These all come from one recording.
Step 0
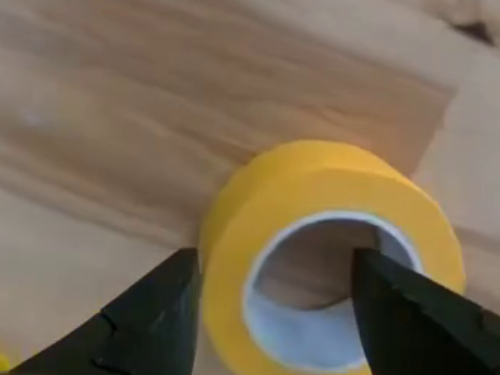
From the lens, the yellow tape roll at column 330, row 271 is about 0.137 metres away.
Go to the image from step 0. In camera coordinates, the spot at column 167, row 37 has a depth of 0.112 metres.
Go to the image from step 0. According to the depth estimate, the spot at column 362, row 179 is 0.106 metres from the camera.
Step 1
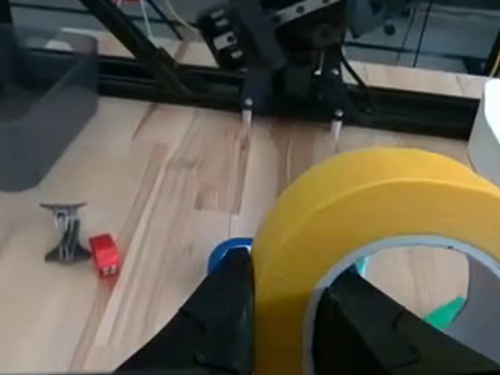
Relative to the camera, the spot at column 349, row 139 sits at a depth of 0.573 metres.
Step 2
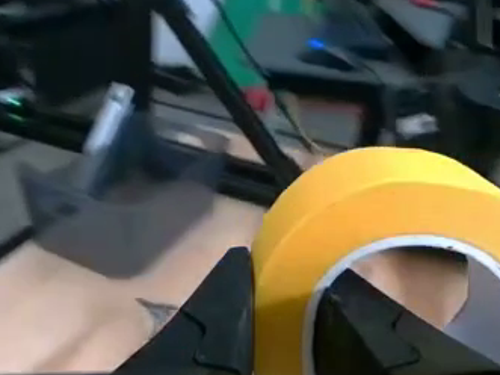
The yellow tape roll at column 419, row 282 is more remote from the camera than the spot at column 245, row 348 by 0.414 metres.
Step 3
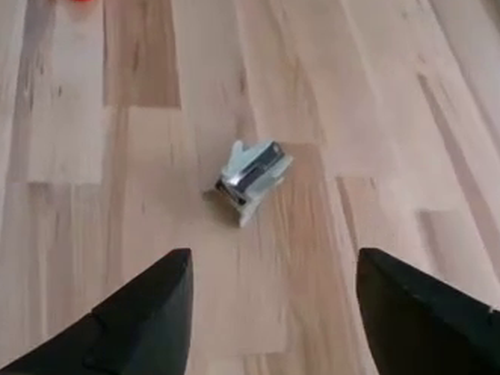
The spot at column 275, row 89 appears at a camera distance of 0.310 metres.
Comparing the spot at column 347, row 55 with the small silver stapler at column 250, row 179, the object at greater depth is the spot at column 347, row 55.
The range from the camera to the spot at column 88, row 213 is 0.231 metres.
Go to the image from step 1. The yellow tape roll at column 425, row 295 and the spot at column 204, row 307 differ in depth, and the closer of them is the spot at column 204, row 307.
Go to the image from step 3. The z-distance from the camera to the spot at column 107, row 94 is 0.269 metres.
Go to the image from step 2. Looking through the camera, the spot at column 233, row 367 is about 0.061 metres away.
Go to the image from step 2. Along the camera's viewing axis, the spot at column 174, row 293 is 0.431 metres out.
